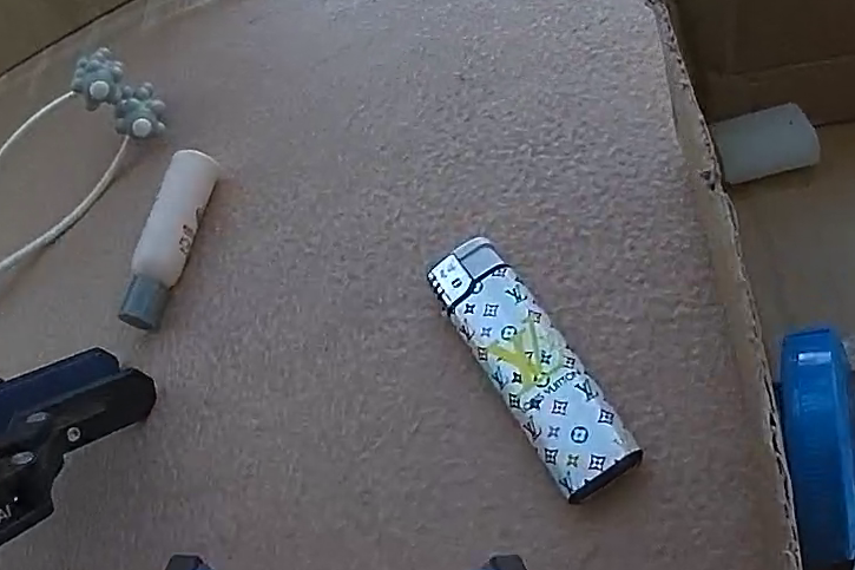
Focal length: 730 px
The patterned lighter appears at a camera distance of 18.0 centimetres.
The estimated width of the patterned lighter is 2.2 centimetres.
